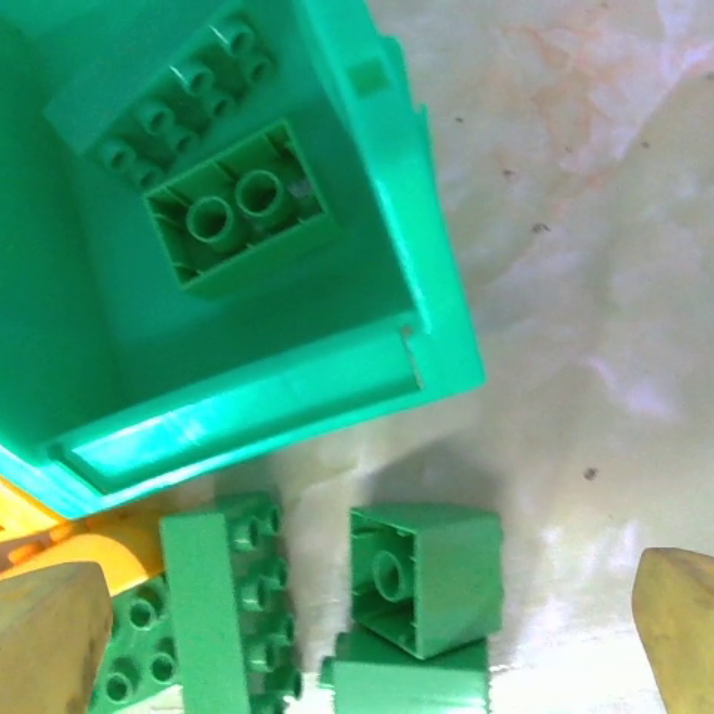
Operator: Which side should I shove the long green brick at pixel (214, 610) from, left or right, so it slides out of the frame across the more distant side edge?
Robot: left
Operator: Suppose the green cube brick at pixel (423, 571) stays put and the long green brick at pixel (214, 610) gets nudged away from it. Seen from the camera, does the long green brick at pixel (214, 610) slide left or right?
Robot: left
